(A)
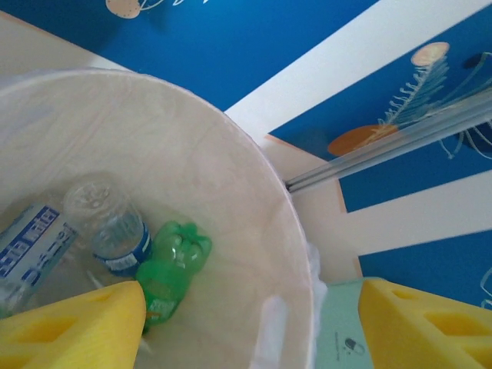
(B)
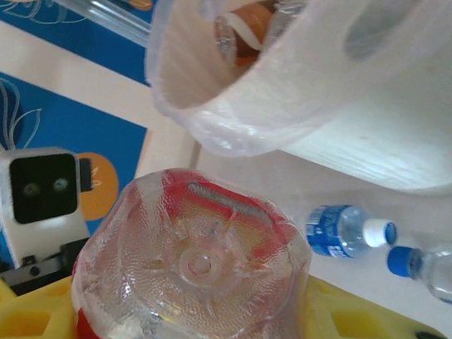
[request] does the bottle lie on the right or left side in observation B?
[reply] Right.
